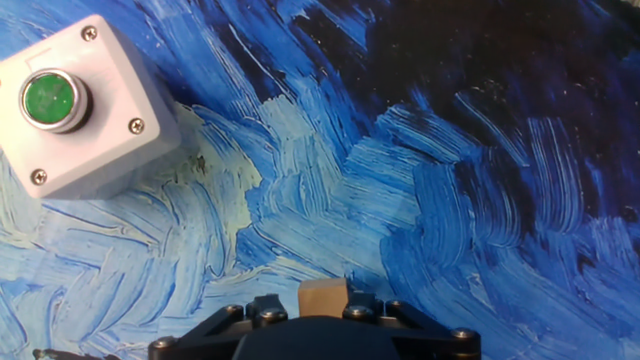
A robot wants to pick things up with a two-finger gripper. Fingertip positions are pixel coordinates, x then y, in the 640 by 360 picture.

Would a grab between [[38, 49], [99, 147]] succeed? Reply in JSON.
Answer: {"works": true}

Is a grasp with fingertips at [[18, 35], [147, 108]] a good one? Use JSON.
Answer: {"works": false, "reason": "slips"}

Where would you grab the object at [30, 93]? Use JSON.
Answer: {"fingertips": [[39, 154], [83, 54]]}

